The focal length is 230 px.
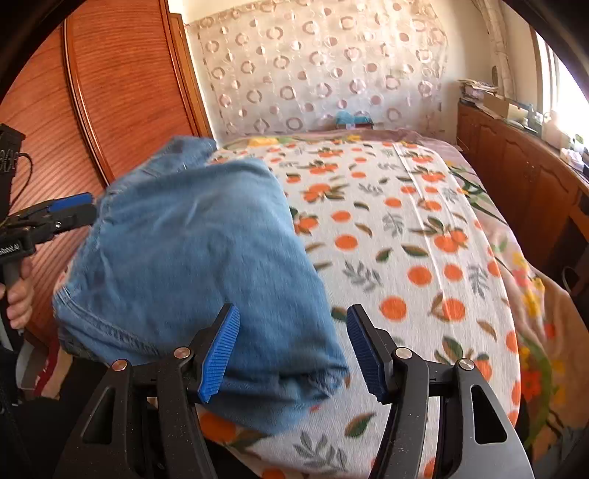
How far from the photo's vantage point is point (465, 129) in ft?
4.363

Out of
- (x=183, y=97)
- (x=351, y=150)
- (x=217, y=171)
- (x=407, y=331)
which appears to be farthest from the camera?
(x=183, y=97)

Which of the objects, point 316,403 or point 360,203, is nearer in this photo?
point 316,403

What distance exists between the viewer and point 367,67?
1395 mm

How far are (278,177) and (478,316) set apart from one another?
0.344m

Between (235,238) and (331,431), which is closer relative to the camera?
(331,431)

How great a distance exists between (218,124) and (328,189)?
2288 millimetres

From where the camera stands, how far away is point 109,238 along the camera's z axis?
0.796 feet

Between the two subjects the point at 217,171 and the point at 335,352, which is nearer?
the point at 335,352

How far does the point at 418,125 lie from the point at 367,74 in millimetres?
618

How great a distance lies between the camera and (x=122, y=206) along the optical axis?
281 mm

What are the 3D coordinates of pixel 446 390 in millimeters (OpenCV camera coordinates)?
(57, 50, 62)

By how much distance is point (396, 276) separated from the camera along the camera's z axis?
18.5cm

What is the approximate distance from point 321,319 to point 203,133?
5.236 feet

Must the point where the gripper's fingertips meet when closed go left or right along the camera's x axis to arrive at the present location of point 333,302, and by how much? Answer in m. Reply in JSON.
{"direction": "right", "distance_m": 0.031}

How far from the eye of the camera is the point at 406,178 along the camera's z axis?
296 millimetres

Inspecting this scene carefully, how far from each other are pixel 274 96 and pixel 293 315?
218.6cm

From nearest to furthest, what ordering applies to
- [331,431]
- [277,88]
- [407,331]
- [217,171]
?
1. [331,431]
2. [407,331]
3. [217,171]
4. [277,88]

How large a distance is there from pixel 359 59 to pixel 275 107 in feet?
2.894

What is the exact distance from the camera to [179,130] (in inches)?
42.63

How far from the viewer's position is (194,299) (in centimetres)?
16.7

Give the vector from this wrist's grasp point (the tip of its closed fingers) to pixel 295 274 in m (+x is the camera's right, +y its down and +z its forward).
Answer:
(0.001, -0.022, 0.047)

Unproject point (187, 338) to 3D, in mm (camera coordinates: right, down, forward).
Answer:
(-75, 59, 148)

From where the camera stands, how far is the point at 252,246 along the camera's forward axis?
192mm

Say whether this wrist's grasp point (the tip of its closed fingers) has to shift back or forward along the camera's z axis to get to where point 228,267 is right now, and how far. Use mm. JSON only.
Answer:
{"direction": "forward", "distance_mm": 49}

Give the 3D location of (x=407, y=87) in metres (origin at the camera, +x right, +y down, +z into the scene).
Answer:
(0.955, -1.403, 1.393)

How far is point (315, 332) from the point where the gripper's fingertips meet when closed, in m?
0.027
